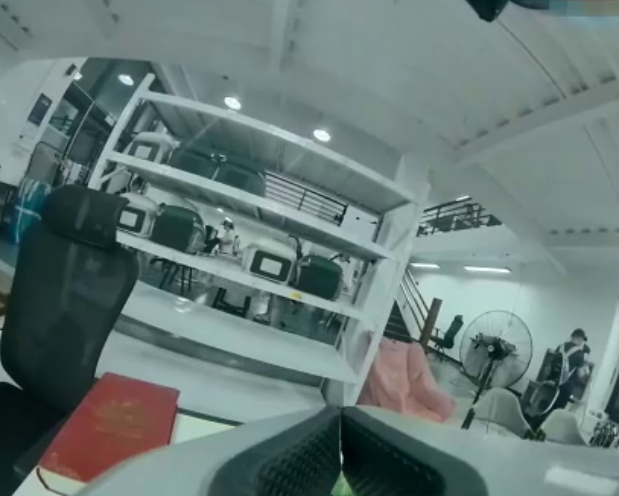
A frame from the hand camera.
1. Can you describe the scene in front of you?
I see a bright indoor space with a white shelving unit holding several green and white cases. A black mesh-backed chair and a red book are in the foreground on the left. Further back on the right there is a large fan, some pale chairs, and a person.
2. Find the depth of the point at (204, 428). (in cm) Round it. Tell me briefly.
Looks like 37 centimetres.
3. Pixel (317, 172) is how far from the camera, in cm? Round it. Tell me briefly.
Roughly 168 centimetres from the viewpoint.
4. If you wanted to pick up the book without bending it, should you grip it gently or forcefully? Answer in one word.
Gently
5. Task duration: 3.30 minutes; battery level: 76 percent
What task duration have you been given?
The task duration is 3.30 minutes.
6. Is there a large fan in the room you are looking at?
Yes, on the right.
